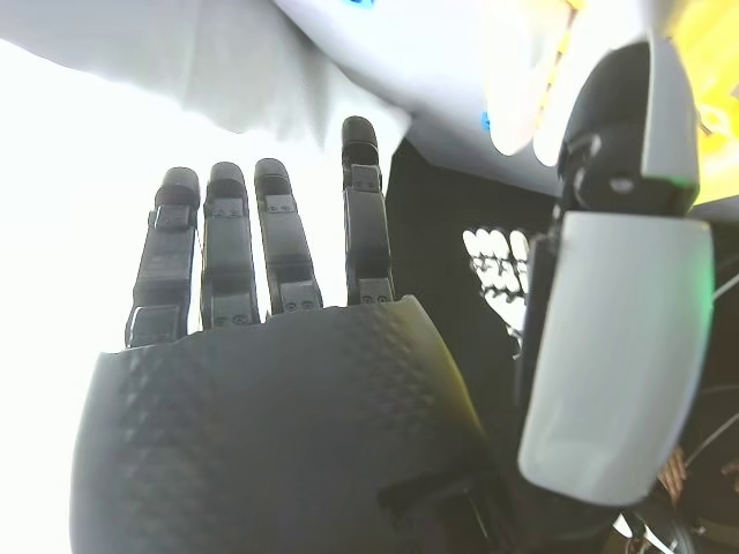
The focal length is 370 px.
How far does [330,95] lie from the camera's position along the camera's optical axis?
0.464 metres

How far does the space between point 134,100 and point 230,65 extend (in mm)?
100

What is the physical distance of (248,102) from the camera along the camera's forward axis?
375 mm

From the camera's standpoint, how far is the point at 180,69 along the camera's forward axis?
1.035 ft

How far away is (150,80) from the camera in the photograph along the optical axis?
30.2cm

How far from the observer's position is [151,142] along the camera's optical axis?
324 mm

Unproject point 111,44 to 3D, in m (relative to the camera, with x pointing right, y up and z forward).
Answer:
(-0.208, 0.203, 0.277)

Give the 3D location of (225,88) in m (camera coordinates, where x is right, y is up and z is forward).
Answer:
(-0.143, 0.205, 0.352)

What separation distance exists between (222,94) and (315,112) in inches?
5.12

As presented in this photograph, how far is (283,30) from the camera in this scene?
0.384 meters

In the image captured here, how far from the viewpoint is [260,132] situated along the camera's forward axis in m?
0.395

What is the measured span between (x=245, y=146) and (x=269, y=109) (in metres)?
0.051

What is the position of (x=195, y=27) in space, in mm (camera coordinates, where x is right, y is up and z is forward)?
(-158, 243, 315)

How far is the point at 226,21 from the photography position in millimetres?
334

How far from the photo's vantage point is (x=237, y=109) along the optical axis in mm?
368
